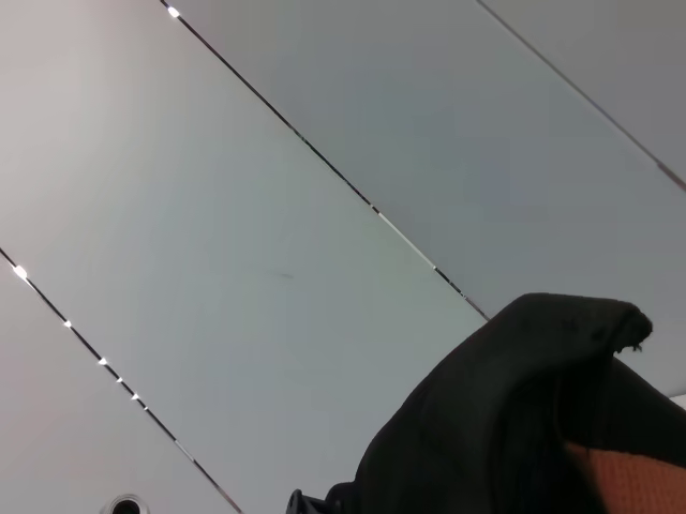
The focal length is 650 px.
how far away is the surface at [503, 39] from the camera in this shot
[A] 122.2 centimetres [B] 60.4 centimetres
[B]
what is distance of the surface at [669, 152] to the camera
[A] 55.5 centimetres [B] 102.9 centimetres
[A]
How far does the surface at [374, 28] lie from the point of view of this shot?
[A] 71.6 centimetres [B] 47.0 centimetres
[A]
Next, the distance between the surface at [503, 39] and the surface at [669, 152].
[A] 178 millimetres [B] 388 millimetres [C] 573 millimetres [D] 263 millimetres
[A]
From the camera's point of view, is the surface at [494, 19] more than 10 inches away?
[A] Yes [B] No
[A]
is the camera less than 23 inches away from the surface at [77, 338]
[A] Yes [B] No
[B]
